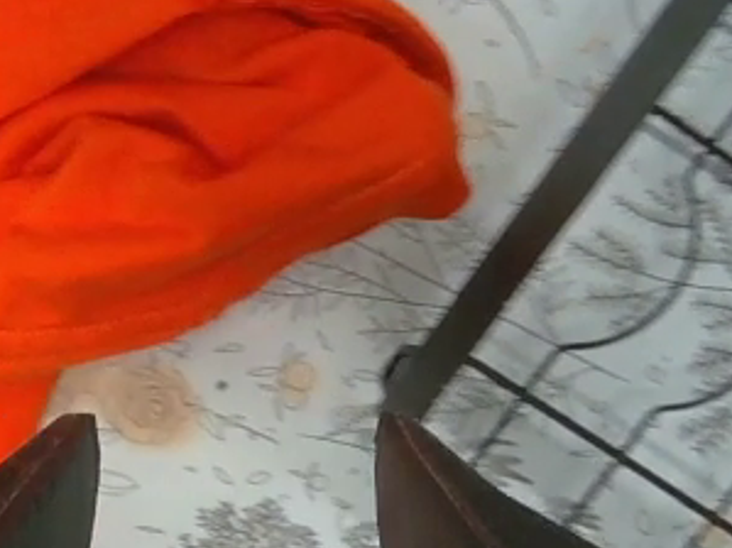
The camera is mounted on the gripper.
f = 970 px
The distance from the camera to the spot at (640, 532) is 32.2 centimetres.
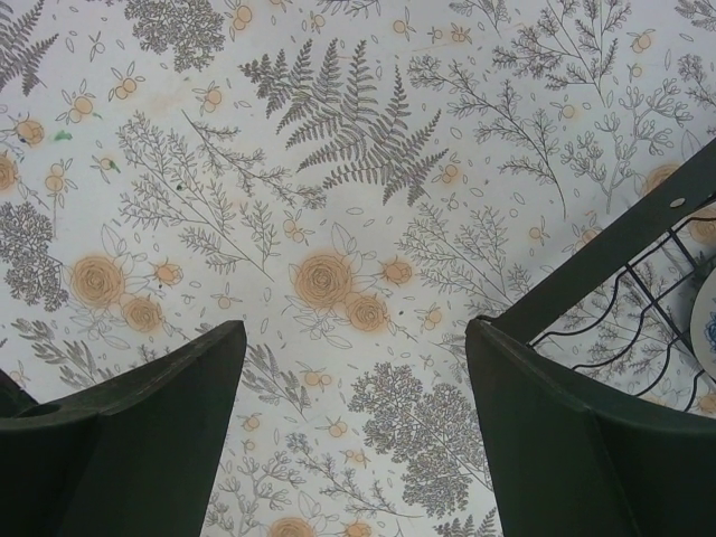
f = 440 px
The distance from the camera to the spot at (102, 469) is 6.8 centimetres.
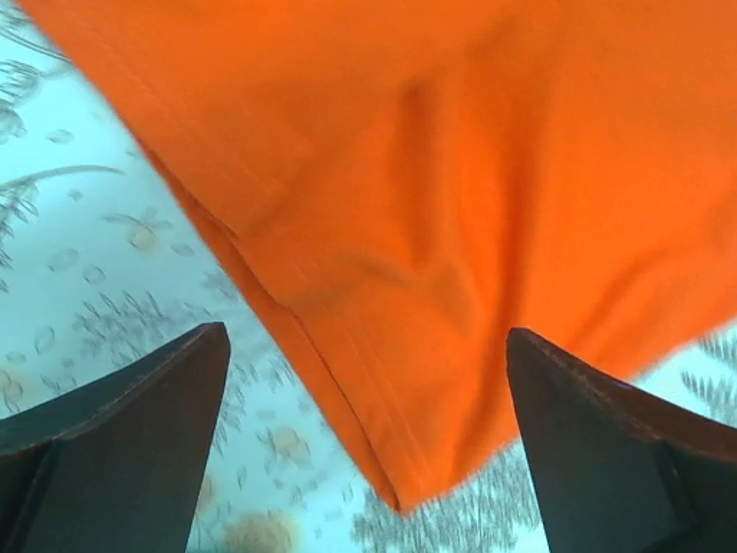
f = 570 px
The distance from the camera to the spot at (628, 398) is 9.5 centimetres.
